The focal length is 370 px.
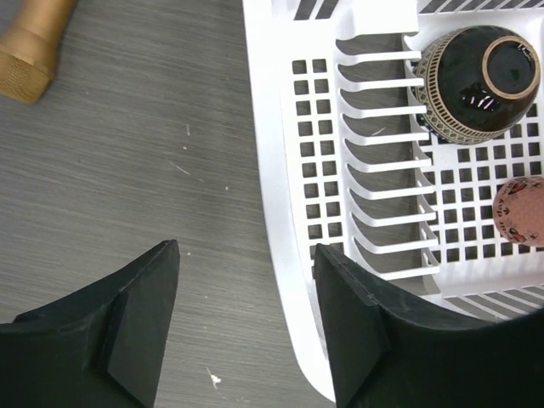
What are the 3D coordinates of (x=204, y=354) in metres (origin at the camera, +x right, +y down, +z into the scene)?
(-0.067, 0.147, 0.356)

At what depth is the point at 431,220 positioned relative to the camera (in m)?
0.380

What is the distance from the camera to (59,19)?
0.307 metres

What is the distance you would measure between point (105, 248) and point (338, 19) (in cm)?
30.1

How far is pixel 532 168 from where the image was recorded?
1.290 feet

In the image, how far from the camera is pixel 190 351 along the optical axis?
354mm

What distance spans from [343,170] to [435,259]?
0.417ft

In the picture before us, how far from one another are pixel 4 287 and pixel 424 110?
1.358 ft

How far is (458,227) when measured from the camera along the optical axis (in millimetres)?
379

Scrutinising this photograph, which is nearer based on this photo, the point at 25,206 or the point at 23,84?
the point at 23,84

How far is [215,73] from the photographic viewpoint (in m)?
0.353

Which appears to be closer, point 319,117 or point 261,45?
point 261,45

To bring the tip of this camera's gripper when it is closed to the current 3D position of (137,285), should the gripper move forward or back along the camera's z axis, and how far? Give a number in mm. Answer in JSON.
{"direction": "back", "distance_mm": 55}

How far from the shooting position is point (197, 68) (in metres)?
0.351

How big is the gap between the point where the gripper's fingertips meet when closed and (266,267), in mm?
219

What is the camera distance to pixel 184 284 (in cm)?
35.2

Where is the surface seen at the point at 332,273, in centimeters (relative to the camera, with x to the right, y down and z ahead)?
(1.8, 2.1, 11.3)

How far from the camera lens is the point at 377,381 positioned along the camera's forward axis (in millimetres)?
75

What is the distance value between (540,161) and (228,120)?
1.068 ft

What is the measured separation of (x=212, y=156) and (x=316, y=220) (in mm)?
118

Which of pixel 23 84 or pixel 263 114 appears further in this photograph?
pixel 23 84

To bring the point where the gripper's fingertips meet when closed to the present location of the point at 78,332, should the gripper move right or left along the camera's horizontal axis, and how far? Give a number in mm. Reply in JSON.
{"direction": "left", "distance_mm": 21}

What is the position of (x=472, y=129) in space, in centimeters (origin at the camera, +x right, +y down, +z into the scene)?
(18.2, -6.8, 34.4)

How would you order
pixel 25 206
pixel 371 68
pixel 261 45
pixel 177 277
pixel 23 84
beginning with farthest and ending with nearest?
pixel 371 68 → pixel 25 206 → pixel 23 84 → pixel 261 45 → pixel 177 277

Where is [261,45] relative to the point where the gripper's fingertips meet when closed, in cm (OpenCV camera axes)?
(0.5, -11.1, 6.4)

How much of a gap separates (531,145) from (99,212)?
1.455ft

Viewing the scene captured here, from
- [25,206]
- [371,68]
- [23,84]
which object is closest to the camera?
[23,84]
